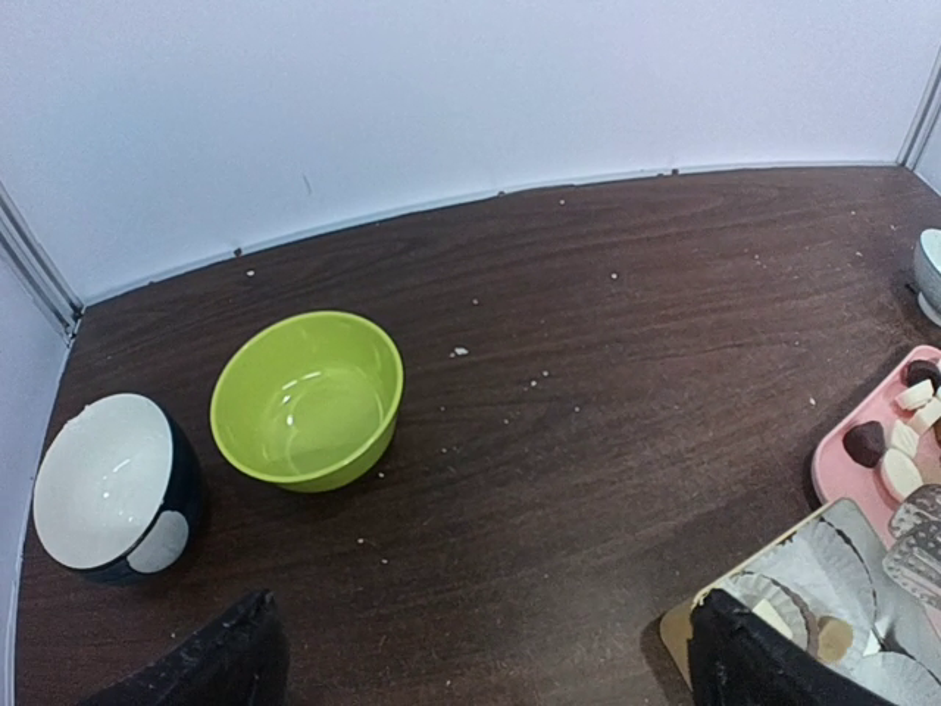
Would the pink plastic tray @ (838, 474) be cut away before the middle if you cropped the photo bit by bit from its right side? Yes
If the image centre were the origin and the x-axis pointed left, would the black-and-white bowl @ (119, 481)'s x value be positive or negative? Positive
Panning which way, left or right, would be a mistake if you want the black-and-white bowl @ (119, 481) centred in the shot? Right
